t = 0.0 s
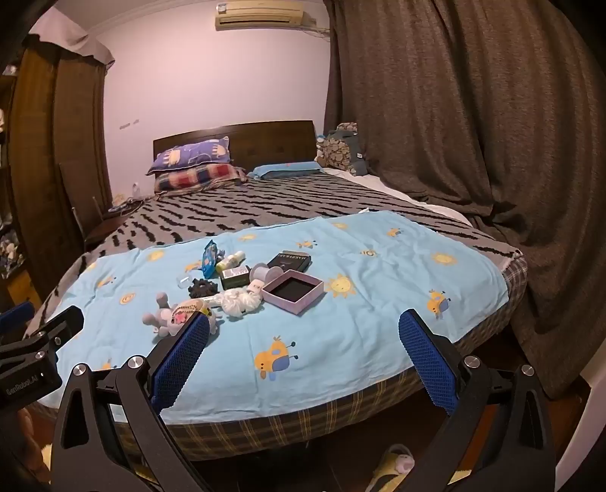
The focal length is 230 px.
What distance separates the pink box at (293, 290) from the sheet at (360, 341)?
14.9 centimeters

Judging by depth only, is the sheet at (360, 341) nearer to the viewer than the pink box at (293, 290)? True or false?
true

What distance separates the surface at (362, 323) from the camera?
33.2 centimeters

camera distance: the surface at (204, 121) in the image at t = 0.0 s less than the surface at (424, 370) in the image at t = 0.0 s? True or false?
false

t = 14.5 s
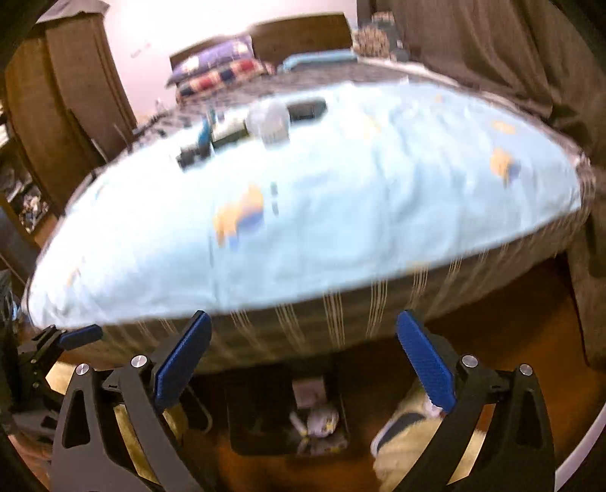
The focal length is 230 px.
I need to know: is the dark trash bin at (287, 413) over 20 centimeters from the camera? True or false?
true

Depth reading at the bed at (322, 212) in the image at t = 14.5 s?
18.6 centimeters

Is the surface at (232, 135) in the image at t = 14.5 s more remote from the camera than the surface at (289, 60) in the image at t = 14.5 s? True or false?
false

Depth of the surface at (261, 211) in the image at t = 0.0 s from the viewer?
93.5 centimeters

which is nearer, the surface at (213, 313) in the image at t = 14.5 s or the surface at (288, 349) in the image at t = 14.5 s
the surface at (213, 313) in the image at t = 14.5 s

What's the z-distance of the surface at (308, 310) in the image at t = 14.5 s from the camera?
19.0 centimeters

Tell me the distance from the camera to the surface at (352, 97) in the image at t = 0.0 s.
165.8 centimeters

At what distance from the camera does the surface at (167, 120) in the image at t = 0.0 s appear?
159.9 centimeters

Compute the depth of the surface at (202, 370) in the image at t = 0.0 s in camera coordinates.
26.6 centimeters

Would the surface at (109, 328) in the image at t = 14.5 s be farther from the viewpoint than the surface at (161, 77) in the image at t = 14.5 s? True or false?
false

